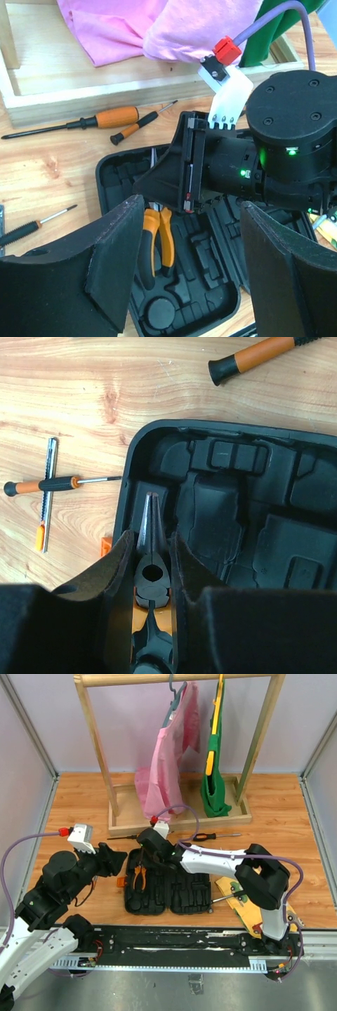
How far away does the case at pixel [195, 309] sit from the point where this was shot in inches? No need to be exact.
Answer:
14
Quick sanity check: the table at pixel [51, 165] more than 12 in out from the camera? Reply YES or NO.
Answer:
YES
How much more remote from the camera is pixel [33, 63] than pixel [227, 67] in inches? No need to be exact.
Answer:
7
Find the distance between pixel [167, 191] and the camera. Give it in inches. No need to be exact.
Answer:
12
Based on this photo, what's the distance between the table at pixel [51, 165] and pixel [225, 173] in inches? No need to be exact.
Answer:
10
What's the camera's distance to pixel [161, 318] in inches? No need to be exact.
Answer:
13
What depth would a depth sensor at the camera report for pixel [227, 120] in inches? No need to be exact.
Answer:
11
